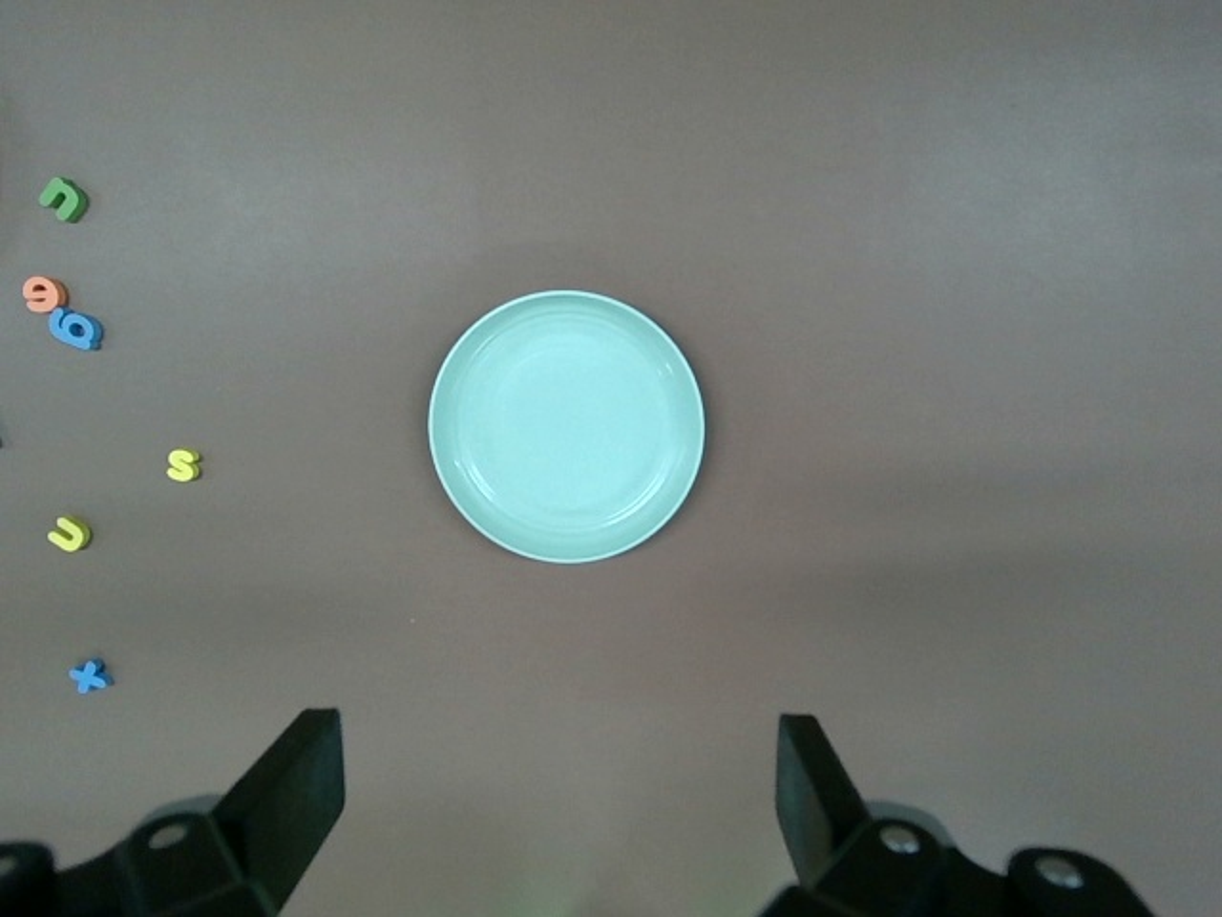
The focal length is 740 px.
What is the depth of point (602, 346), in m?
0.536
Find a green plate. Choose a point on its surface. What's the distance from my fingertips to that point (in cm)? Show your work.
Where the fingertips would meet: pixel (567, 730), depth: about 16.4 cm
Green plate: pixel (566, 425), depth: about 55.0 cm
Forward = object depth - fingertip depth = 55.0 - 16.4 = 38.6 cm
Right of the fingertips: about -2.6 cm
Down from the fingertips: about -8.7 cm
Total distance = sqrt(forward^2 + right^2 + down^2) = sqrt(38.6^2 + (-2.6)^2 + (-8.7)^2) = 39.7 cm
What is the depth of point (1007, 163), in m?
0.516
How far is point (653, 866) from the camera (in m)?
0.631
